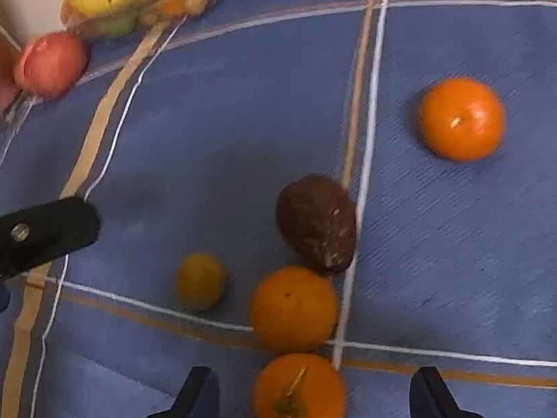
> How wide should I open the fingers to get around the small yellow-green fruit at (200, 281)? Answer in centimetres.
~2.6 centimetres
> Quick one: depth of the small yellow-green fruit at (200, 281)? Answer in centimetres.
~18.7 centimetres
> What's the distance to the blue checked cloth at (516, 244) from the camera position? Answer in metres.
~0.160 metres
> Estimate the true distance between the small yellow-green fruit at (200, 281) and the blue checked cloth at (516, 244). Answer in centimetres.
~14.0 centimetres
